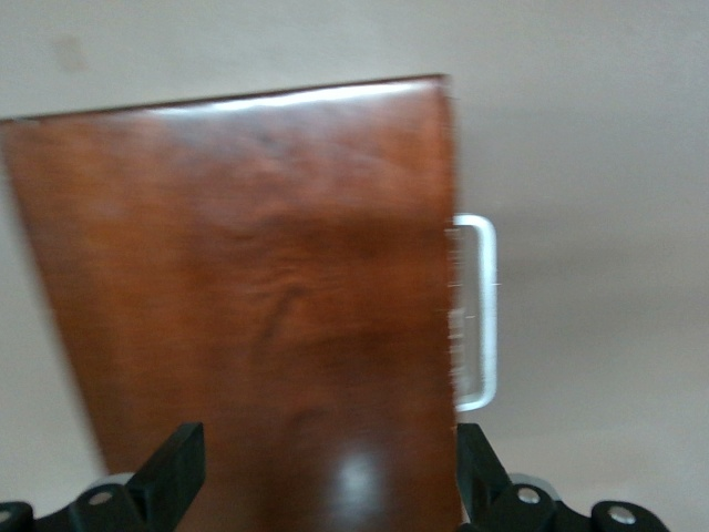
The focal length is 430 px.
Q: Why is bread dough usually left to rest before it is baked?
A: So the yeast can make it rise
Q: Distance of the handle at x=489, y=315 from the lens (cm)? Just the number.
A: 50.4
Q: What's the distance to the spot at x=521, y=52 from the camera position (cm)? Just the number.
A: 42.3
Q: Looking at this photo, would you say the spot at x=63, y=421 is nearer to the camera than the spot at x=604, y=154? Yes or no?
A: no
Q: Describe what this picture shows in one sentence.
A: A blurry view from a gripper camera shows a glossy reddish-brown wooden panel with a silver handle on its right edge, against a plain pale background, with two black gripper fingers at the bottom.
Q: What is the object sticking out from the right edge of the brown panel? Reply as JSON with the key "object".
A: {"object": "handle"}
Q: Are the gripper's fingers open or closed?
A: The gripper's fingers are open.
